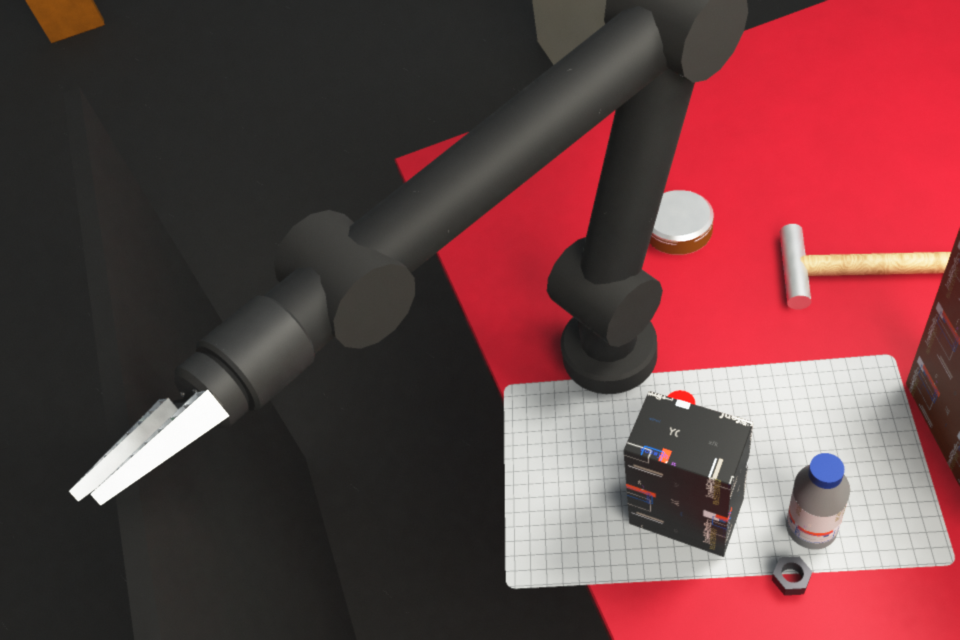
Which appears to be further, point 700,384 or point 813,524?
point 700,384

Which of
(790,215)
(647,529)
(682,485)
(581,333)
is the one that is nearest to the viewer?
(682,485)

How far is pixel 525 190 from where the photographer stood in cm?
132.7

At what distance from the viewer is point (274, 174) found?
2.40 metres

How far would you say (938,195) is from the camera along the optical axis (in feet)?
3.97

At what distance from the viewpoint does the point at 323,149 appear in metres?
2.43

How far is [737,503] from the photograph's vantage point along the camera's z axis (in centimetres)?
95.7

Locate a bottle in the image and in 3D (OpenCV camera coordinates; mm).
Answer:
[818, 502], at (311, 168, 899)

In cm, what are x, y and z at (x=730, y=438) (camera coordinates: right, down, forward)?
(22.6, 10.7, 88.1)

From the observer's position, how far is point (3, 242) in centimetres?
240.5

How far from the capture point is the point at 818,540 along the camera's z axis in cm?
95.1

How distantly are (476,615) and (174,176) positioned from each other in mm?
1398

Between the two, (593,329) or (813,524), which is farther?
(593,329)

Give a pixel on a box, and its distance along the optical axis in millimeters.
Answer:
(687, 471), 870 millimeters

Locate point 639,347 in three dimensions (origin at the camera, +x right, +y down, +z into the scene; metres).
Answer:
(0.180, 0.031, 1.102)

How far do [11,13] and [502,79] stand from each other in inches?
64.74

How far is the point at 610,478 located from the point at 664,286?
26.9cm

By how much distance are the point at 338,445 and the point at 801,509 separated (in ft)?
3.74

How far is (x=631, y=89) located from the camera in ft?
2.74
